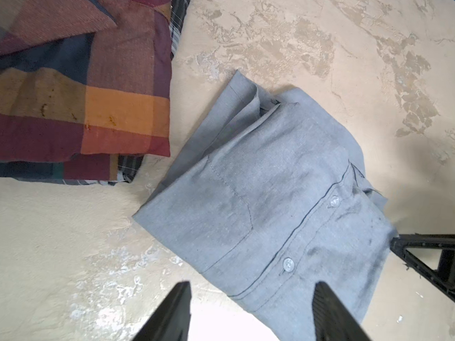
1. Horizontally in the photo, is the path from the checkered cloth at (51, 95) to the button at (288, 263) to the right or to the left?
Right
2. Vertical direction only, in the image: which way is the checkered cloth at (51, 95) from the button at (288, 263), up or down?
Up
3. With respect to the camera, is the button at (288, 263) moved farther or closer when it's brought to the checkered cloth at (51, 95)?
Closer
